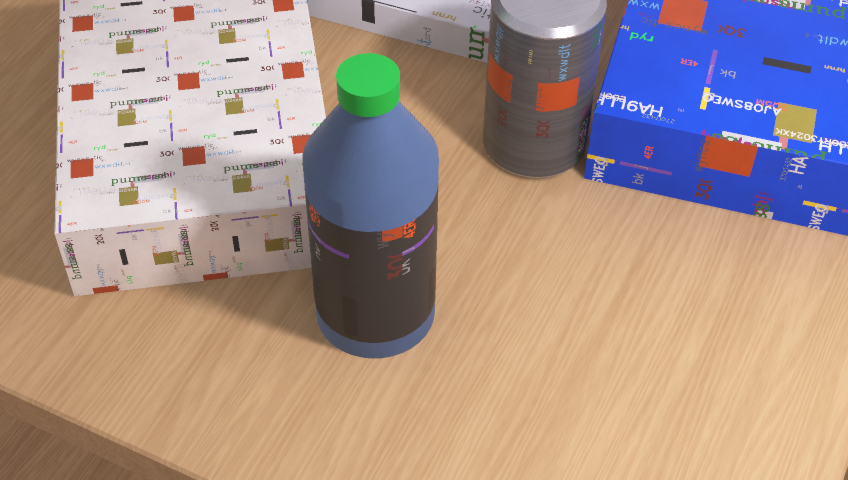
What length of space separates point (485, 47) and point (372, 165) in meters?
0.28

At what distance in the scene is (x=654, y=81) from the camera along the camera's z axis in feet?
2.62

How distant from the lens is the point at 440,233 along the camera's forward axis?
0.80 metres

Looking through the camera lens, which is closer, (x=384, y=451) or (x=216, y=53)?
(x=384, y=451)

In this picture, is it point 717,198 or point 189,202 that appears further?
point 717,198

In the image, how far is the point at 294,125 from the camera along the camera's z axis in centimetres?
77.4

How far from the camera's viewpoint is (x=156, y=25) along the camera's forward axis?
830 millimetres

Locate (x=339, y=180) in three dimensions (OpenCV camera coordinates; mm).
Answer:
(-41, -29, 639)

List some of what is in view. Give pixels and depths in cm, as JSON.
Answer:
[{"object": "box", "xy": [182, 140], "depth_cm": 76.6}]

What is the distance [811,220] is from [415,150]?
0.28 metres

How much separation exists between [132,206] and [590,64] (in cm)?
27.3

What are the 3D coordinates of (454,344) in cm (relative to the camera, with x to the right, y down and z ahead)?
(1.7, 5.9, 74.4)

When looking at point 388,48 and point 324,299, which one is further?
point 388,48

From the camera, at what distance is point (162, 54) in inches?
32.01

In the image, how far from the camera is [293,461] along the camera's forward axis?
69.5 cm

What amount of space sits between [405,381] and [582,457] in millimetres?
105

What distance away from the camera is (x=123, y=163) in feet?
2.47

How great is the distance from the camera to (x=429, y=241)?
688 millimetres
